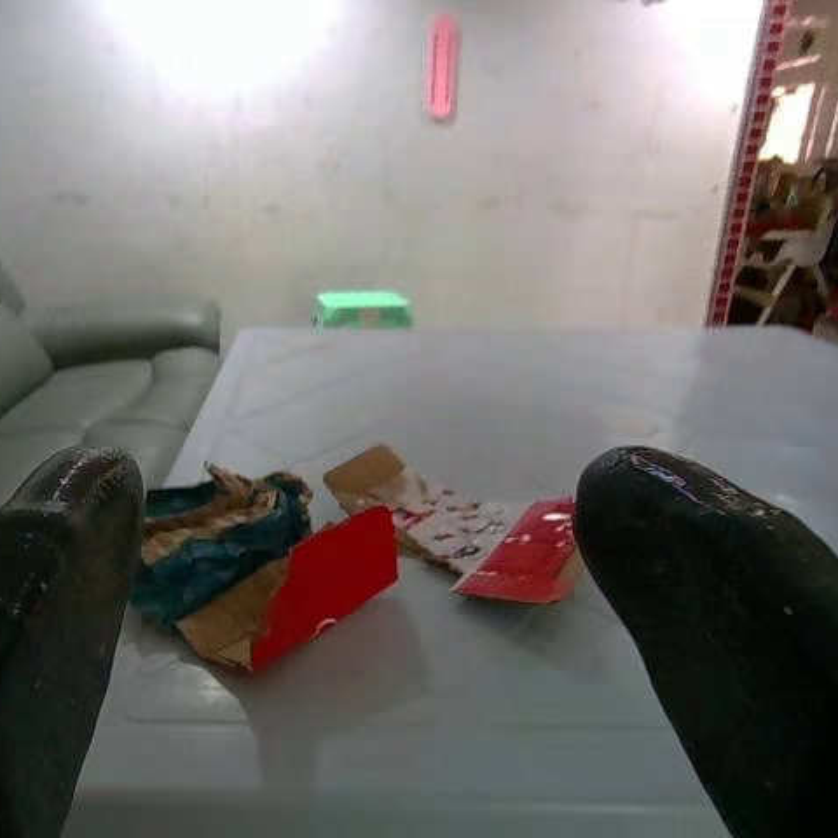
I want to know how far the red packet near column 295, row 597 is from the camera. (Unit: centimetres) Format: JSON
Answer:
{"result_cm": 33.8}
